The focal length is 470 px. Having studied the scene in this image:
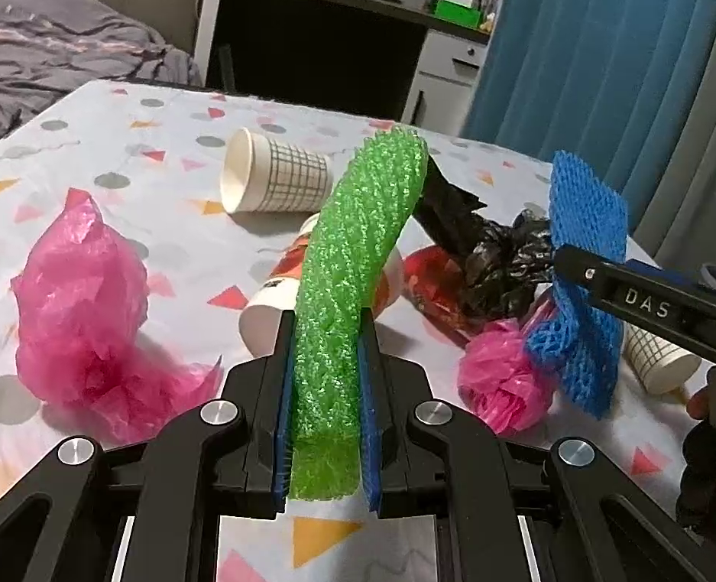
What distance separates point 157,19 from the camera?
1.323 m

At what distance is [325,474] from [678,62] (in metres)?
0.849

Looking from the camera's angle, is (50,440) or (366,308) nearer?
(366,308)

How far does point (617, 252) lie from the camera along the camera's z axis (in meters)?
0.277

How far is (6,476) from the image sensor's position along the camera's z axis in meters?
0.148

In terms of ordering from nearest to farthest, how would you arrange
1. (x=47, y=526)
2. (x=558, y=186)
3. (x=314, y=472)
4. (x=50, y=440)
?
1. (x=47, y=526)
2. (x=314, y=472)
3. (x=50, y=440)
4. (x=558, y=186)

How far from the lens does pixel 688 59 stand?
56.4 cm

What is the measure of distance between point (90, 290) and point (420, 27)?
1.463 m

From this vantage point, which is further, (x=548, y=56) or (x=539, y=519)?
(x=548, y=56)

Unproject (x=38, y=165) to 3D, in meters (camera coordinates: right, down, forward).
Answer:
(-0.287, -0.102, 0.338)

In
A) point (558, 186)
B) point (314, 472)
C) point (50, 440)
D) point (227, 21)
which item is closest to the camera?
point (314, 472)

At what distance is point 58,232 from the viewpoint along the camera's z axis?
15.7 centimetres

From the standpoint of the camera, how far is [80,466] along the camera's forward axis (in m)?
0.064

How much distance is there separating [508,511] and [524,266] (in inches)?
9.20

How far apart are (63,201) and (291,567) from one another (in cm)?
30.8

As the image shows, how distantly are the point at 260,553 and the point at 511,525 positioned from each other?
0.146 meters

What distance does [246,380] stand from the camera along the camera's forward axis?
0.311 feet

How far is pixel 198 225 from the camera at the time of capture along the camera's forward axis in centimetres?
33.9

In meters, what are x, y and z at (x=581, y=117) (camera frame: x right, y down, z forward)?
(0.504, -0.362, 0.898)

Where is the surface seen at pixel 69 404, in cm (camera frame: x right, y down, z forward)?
(-13.5, 6.0, 18.9)

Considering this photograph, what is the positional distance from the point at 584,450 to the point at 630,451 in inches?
9.83

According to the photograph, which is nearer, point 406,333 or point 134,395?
point 134,395

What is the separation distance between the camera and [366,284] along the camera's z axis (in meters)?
0.120
